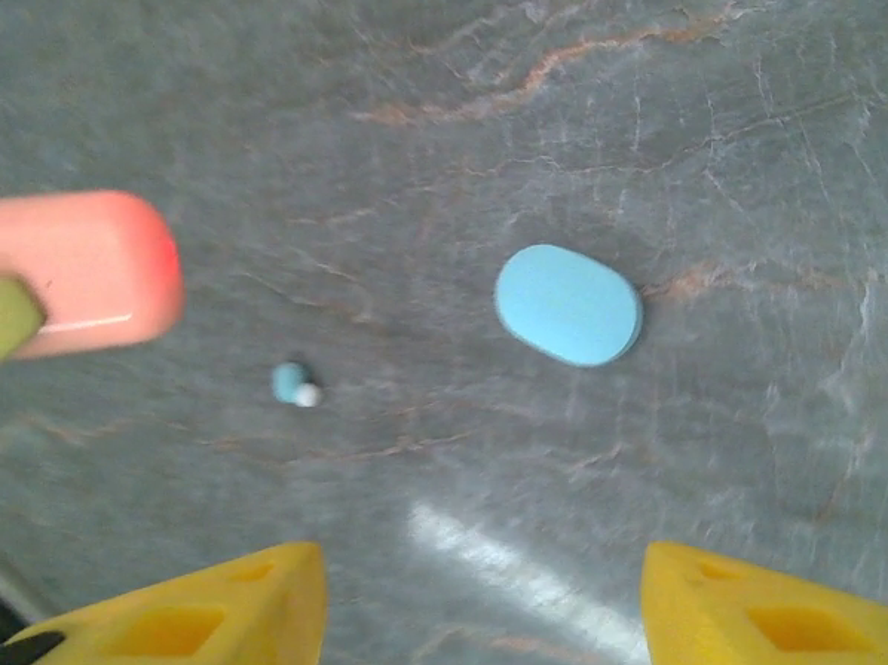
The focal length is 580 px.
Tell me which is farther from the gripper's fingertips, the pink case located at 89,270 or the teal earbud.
teal earbud
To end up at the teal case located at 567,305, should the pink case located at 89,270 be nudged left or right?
right
